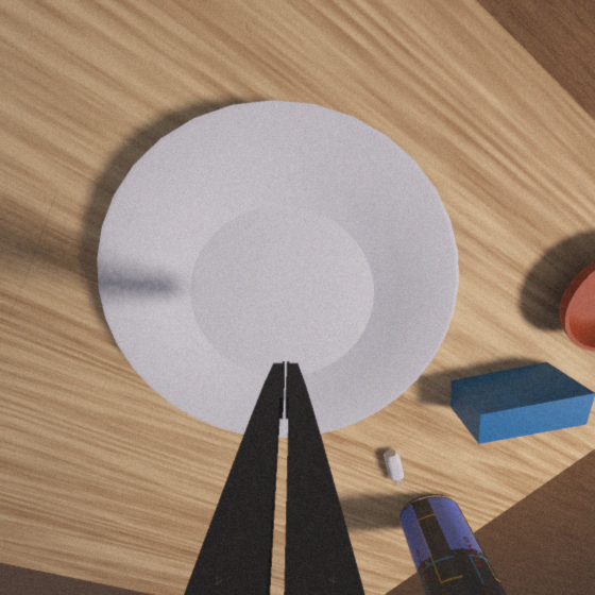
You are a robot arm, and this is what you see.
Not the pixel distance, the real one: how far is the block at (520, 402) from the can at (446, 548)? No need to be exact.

Around 0.18 m

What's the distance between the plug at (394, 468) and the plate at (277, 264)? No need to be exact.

Around 0.25 m

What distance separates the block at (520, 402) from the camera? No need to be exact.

Around 0.20 m

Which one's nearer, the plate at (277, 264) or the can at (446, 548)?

The plate

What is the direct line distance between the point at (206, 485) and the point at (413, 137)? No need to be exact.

Around 0.38 m

